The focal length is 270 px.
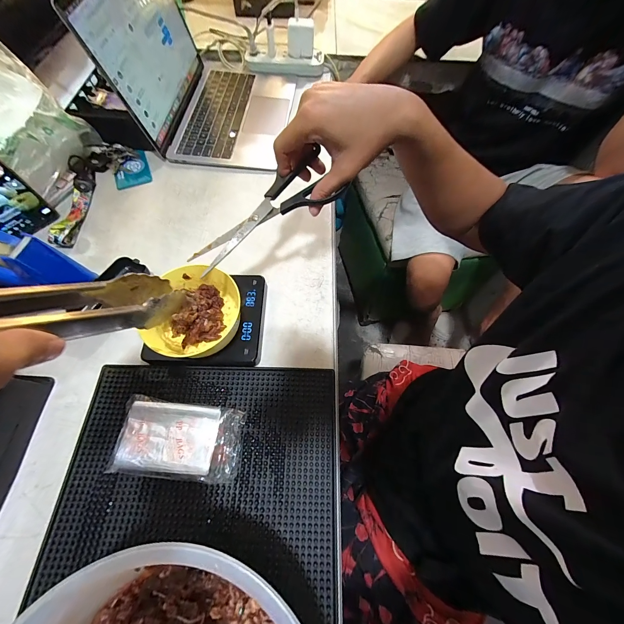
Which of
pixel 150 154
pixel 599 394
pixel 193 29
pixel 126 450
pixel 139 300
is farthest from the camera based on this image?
pixel 193 29

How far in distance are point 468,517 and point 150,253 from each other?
52.2 cm

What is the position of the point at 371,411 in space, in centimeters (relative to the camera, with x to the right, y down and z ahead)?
(10.7, 17.7, 49.1)

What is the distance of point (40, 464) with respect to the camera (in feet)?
1.020

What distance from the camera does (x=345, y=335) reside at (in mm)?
1149

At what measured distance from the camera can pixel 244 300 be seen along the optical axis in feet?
1.236

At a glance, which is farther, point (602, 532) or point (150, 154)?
point (150, 154)

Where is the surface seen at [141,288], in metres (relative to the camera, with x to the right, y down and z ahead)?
(-0.165, -0.023, 0.266)

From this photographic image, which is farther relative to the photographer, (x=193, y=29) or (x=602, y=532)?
(x=193, y=29)

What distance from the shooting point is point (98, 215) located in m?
0.459

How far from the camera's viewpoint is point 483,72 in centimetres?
55.7

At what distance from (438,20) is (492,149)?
0.283 metres

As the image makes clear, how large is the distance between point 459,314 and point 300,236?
94.7cm

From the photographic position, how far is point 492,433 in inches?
10.55

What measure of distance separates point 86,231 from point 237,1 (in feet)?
2.491

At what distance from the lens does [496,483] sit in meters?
0.232

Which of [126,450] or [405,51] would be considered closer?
[126,450]

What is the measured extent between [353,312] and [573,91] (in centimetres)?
84.8

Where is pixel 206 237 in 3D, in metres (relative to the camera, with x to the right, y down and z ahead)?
(-0.173, -0.122, 0.449)

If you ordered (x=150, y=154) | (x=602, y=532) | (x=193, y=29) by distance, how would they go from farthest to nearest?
(x=193, y=29)
(x=150, y=154)
(x=602, y=532)

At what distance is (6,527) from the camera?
0.285 meters

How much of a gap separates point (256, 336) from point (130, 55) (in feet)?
1.632

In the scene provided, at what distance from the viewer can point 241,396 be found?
0.341 meters
